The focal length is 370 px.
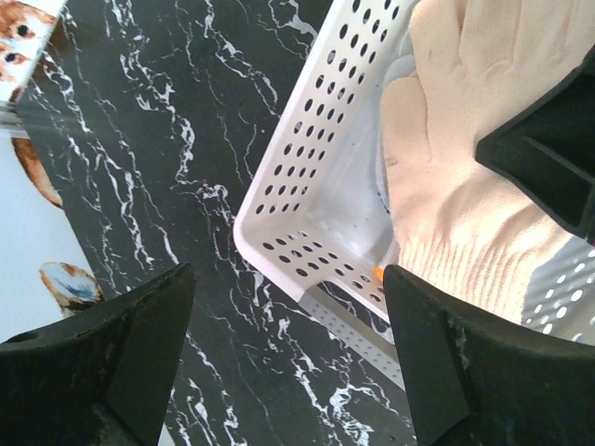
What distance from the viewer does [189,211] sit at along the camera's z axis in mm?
378

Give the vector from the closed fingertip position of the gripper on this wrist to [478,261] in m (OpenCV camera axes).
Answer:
(0.107, 0.001, 0.055)

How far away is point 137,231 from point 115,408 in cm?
36.9

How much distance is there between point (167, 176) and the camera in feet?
1.277

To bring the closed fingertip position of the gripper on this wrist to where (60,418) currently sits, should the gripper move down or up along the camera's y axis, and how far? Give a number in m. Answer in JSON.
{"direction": "down", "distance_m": 0.017}

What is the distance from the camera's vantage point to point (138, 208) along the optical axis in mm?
419

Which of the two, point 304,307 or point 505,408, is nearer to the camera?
point 505,408

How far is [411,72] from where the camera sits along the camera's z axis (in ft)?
0.787

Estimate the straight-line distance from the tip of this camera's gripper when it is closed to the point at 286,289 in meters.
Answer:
0.080

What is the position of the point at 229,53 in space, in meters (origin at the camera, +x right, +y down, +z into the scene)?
(-0.056, -0.159, 0.334)

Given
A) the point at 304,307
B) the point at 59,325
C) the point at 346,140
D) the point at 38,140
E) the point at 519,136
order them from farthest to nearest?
the point at 38,140 > the point at 346,140 > the point at 304,307 > the point at 519,136 > the point at 59,325

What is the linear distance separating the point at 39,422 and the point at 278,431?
33.0cm

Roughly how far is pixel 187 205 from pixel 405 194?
0.757ft

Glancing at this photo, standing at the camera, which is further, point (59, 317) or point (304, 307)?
point (59, 317)

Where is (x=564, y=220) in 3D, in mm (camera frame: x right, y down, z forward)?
(113, -2, 148)

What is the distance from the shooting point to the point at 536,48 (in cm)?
17.3

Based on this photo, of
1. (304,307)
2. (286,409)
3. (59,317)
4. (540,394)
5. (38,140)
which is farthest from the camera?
(38,140)

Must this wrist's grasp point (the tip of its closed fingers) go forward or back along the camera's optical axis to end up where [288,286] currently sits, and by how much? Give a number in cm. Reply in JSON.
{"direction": "forward", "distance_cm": 7.6}

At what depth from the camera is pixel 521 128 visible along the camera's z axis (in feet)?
0.565

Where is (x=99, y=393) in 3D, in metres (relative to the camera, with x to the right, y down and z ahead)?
(-0.041, 0.036, 0.077)

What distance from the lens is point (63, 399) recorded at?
6.5cm

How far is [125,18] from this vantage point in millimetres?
400

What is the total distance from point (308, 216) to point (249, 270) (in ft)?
0.290

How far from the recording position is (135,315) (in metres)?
0.094

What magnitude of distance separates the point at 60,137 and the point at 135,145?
0.156m

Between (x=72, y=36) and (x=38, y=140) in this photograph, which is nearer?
(x=72, y=36)
